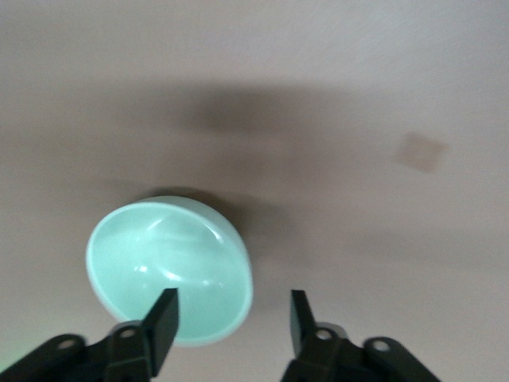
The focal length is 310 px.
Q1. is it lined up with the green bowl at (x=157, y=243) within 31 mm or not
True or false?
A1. false

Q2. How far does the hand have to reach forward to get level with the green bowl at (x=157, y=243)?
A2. 12 cm

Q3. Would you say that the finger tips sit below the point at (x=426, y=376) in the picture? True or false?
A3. false

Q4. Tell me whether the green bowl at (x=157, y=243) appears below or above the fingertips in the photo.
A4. above

